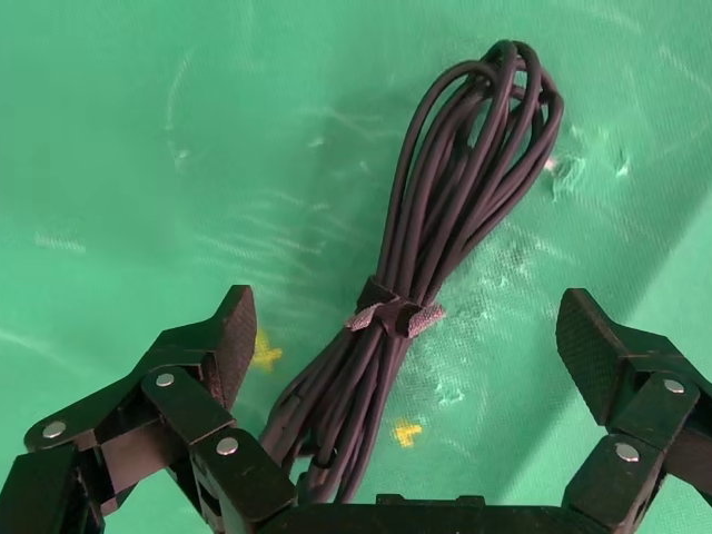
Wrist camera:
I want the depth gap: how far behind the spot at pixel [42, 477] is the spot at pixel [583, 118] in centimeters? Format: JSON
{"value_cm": 8.4}

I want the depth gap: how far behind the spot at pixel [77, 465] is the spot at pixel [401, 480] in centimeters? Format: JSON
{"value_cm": 10.6}

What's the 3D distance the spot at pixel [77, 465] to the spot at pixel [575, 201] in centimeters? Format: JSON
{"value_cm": 16.4}

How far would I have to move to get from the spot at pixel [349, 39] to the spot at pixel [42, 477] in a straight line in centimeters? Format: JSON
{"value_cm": 14.9}

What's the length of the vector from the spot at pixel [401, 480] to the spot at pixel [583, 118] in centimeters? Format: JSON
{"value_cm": 15.3}

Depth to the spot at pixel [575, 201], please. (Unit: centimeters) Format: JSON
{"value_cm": 17.1}

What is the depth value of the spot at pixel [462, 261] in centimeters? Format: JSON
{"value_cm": 17.6}

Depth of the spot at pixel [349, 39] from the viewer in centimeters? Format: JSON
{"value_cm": 16.6}

